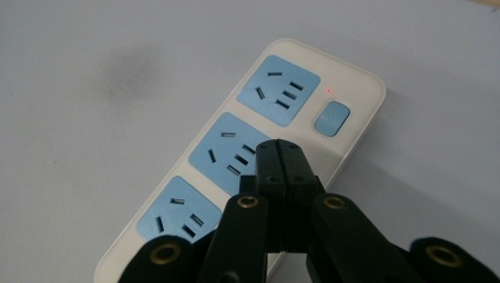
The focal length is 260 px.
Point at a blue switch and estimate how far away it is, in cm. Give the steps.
Pixel: (333, 118)
Edge pixels: (322, 132), (342, 103)
Apparent size = √((342 − 322)² + (132 − 103)²) = 35 px
Actual size ≈ 1.8 cm
Distance = focal length × actual size ÷ apparent size = 260 × 1.8 ÷ 35 = 13.4 cm
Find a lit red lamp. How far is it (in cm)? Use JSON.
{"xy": [328, 91], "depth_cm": 13.0}
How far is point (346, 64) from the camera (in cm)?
13.3
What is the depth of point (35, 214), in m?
0.18
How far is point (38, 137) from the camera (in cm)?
20.2
